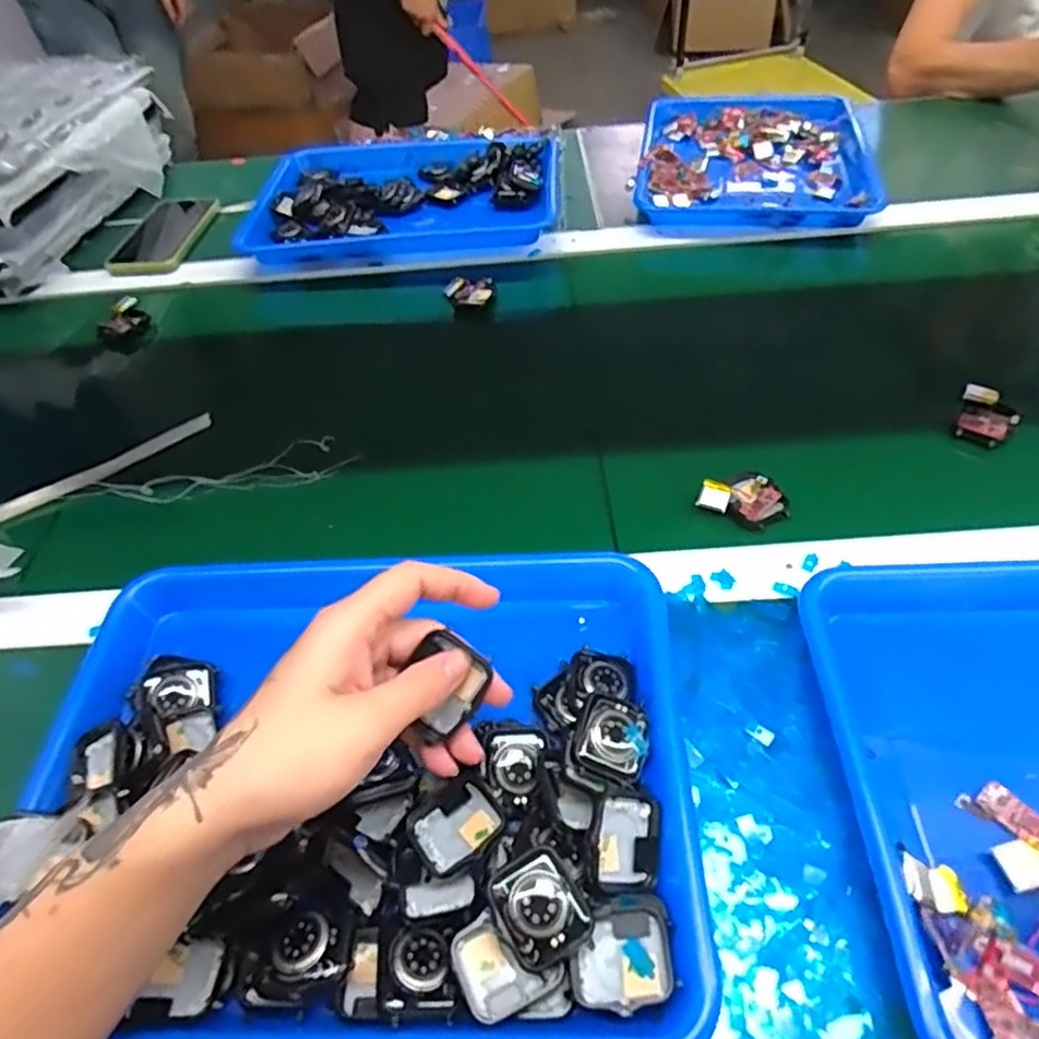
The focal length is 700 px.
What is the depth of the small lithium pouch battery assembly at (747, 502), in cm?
48.4
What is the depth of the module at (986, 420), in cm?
51.8
